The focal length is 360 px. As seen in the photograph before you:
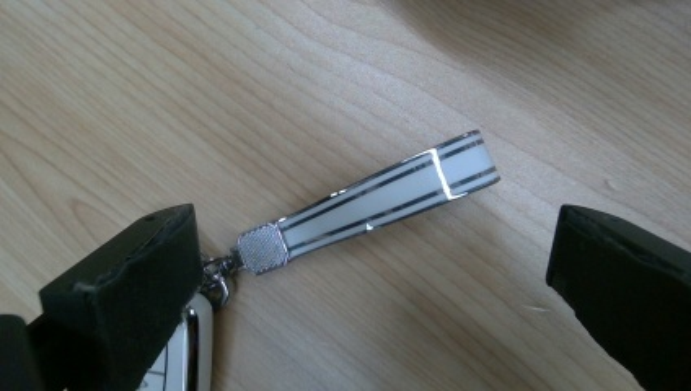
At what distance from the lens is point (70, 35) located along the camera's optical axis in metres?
0.14

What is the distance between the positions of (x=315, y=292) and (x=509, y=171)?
0.08 m

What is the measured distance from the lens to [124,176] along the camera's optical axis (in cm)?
13.9

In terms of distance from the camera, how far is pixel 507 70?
12.0 centimetres

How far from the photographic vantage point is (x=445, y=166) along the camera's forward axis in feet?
0.34

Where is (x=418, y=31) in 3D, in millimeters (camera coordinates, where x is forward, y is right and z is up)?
(124, 26, 57)

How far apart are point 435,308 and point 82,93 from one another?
160 millimetres

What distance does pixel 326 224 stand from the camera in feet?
0.38

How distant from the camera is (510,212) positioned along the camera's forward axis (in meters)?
0.12

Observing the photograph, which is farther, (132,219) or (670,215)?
(132,219)

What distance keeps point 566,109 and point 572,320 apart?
7.0cm

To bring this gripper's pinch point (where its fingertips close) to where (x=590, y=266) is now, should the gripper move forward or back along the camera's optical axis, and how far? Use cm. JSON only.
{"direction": "back", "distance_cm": 4.0}

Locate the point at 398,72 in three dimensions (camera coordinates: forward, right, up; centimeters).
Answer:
(12.5, 1.9, 4.3)

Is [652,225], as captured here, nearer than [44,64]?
Yes

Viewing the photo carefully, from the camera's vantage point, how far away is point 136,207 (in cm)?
13.8

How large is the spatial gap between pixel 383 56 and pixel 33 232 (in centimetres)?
15.7

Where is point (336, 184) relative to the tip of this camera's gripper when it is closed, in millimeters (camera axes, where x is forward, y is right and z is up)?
(15, -12, 10)

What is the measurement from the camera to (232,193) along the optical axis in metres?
0.13

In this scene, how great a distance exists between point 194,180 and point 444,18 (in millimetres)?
108

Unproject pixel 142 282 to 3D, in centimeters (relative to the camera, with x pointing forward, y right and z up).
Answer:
(6.4, -3.7, -1.6)

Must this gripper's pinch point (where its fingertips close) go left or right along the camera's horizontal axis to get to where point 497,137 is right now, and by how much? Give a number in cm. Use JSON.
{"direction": "right", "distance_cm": 4.3}

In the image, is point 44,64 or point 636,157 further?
point 44,64

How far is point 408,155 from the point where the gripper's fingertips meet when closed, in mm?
27

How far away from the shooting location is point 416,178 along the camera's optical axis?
0.346ft

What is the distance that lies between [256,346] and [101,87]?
0.389 ft
